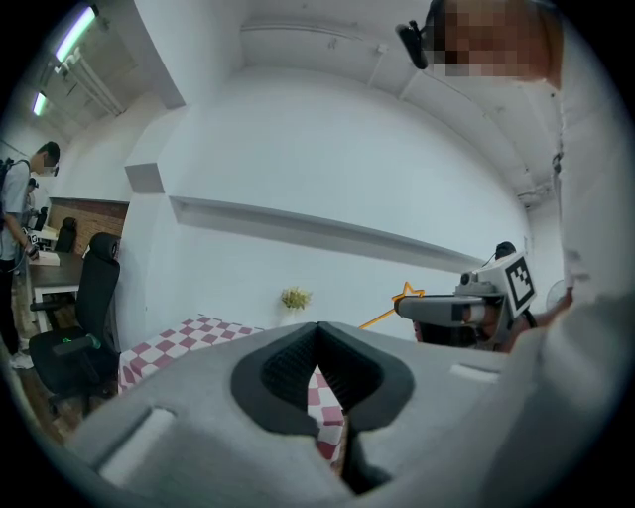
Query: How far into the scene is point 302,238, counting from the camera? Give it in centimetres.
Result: About 96.0 cm.
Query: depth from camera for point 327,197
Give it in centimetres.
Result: About 83.3 cm.
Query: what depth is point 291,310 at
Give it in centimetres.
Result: About 82.1 cm.
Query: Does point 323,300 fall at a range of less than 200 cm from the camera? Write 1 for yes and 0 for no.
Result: 1
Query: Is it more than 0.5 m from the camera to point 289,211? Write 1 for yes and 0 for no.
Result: 1
